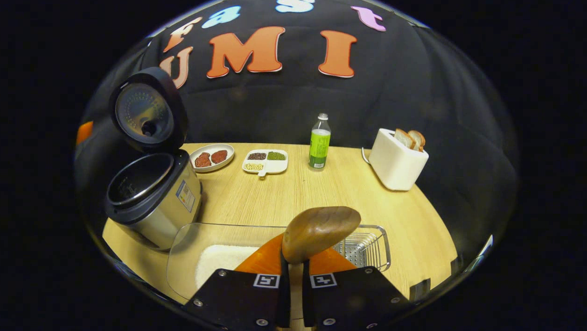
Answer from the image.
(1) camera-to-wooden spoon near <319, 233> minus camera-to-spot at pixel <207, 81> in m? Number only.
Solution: -0.451
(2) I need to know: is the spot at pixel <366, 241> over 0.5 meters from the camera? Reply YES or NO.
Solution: NO
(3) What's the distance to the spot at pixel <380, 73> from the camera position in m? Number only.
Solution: 0.486
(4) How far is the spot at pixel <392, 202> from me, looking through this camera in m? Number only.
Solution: 0.369
